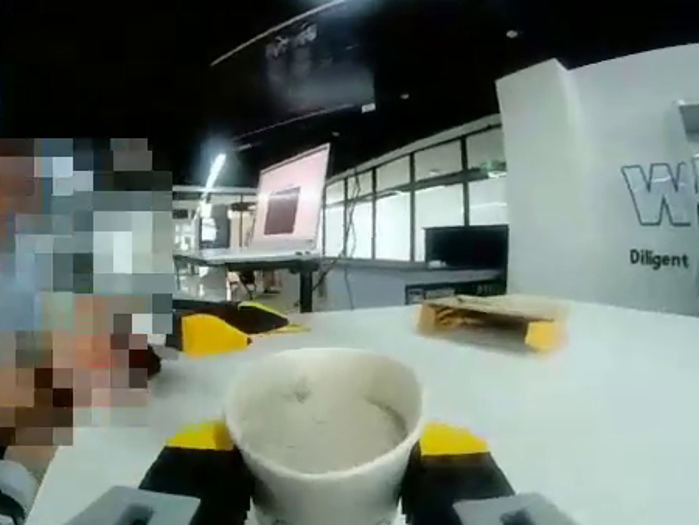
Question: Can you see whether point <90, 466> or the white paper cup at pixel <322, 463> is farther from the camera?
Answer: Point <90, 466>.

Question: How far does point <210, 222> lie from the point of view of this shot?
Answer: 4661 mm.

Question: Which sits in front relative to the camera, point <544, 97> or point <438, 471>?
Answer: Point <438, 471>.

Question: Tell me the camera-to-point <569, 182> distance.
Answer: 2116 mm.

